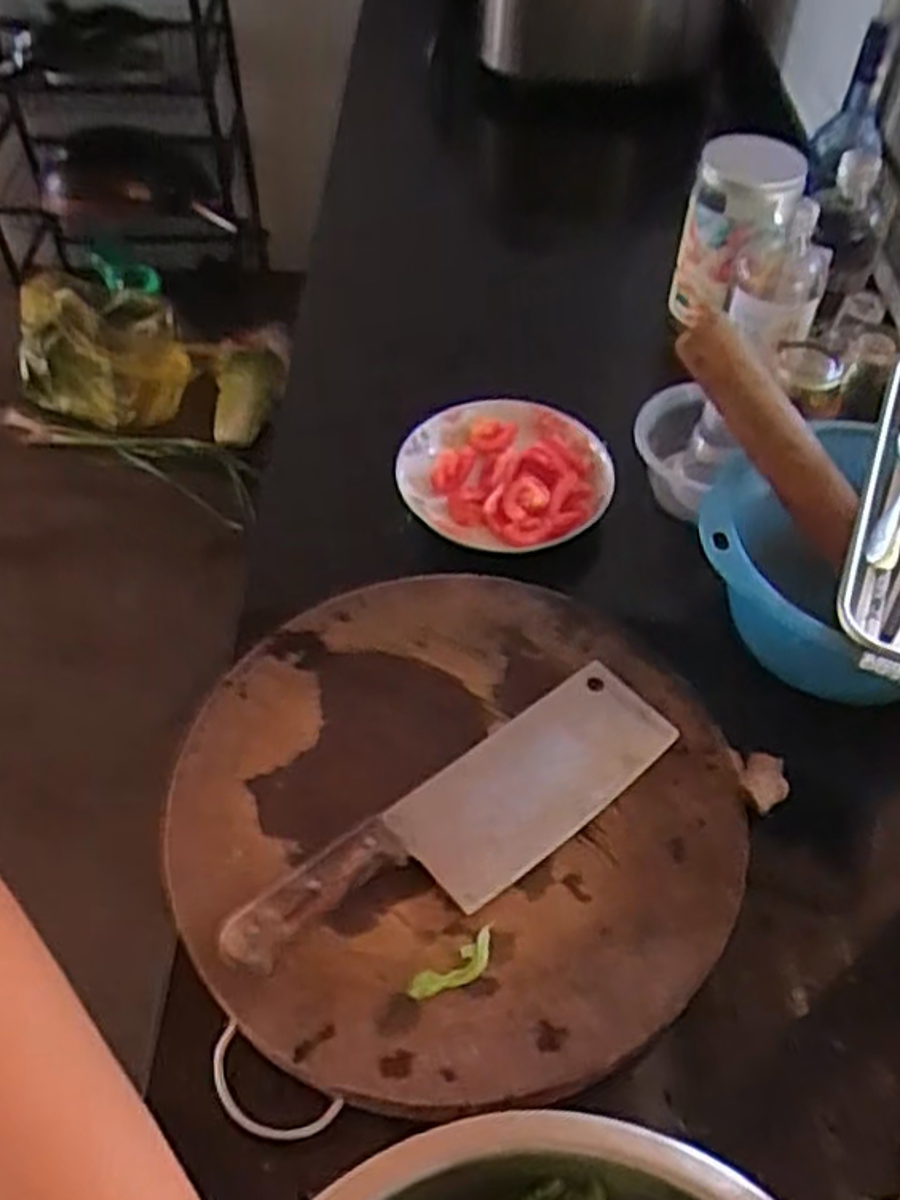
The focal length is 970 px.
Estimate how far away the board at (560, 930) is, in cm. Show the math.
Edge pixels: (162, 844), (748, 844)
Actual size ≈ 36.5 cm
Apparent size = 748 − 162 = 586 px
Depth = focal length × actual size ÷ apparent size = 970 × 36.5 ÷ 586 = 60.4 cm
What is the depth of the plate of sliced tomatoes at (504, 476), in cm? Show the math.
Edge pixels: (394, 476), (615, 476)
Actual size ≈ 18.6 cm
Apparent size = 615 − 394 = 221 px
Depth = focal length × actual size ÷ apparent size = 970 × 18.6 ÷ 221 = 81.6 cm
